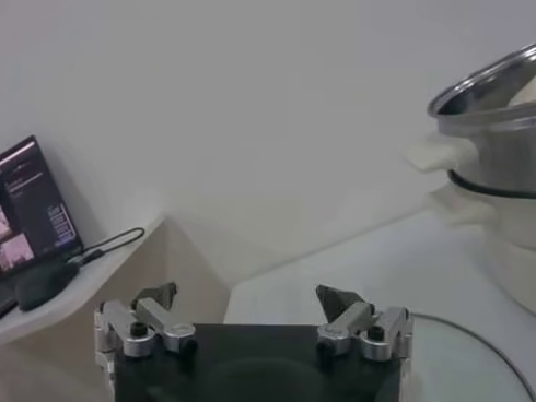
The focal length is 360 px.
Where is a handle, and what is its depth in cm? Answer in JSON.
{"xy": [442, 152], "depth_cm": 31.5}
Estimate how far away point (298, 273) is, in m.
0.660
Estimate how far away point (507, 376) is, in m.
0.313
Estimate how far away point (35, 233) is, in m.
0.744
